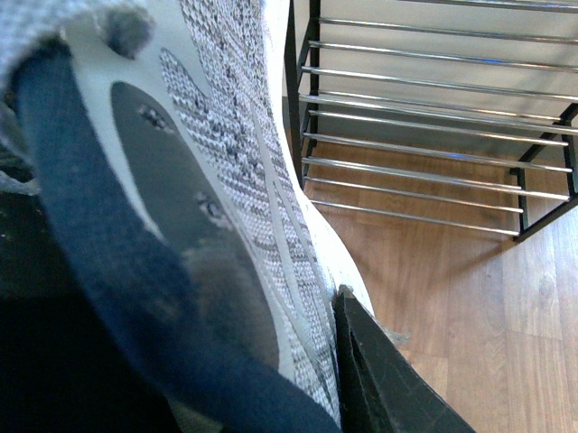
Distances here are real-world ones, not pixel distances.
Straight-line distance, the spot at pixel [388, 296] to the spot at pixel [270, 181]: 59 centimetres.
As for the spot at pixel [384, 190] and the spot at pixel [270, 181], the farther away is the spot at pixel [384, 190].
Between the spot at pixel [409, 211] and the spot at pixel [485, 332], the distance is 24 centimetres.
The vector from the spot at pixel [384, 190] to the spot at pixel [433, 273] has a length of 18 centimetres.
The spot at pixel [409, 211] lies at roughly 68 centimetres from the camera.
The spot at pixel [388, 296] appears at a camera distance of 62 centimetres.
